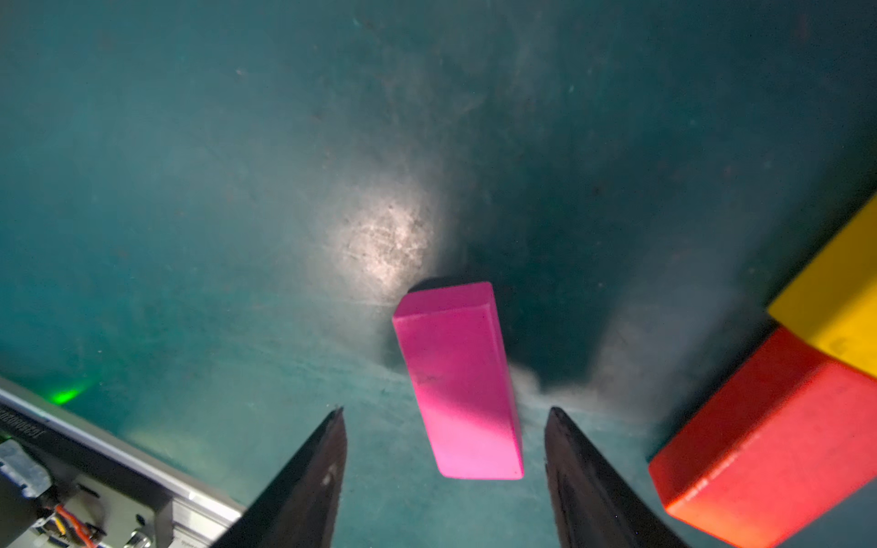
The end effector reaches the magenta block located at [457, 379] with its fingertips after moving 0.005 metres right, 0.018 metres up and 0.005 metres forward.
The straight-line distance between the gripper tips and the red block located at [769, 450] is 0.088 metres.
